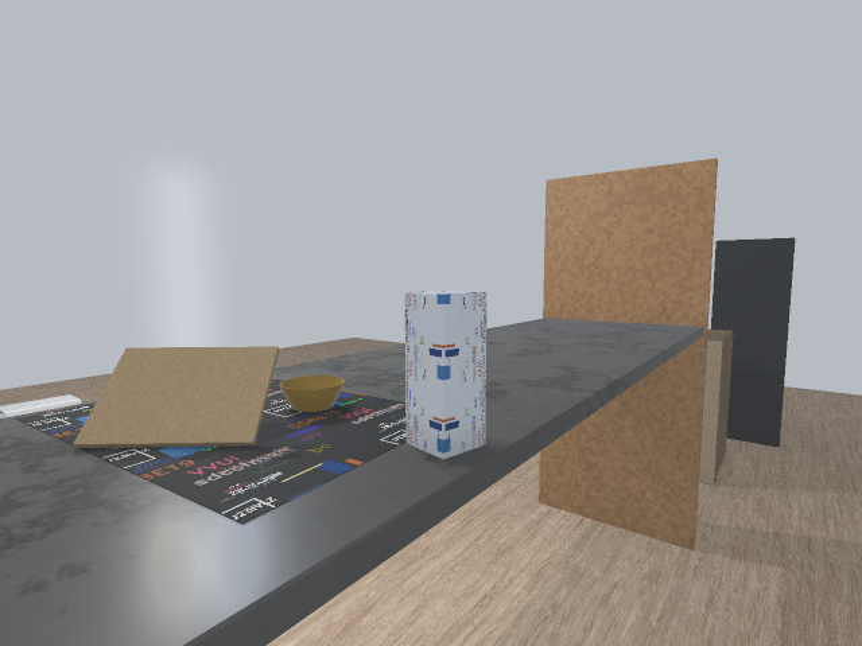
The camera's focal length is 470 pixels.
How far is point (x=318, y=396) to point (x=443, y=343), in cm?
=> 22.4 cm
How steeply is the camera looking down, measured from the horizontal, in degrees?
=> 6°
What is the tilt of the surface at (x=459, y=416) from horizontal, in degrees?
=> 90°
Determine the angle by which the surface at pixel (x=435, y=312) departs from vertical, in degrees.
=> 0°
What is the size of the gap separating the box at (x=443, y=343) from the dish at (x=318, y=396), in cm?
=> 14.4 cm
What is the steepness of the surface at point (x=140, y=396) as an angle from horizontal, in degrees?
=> 40°
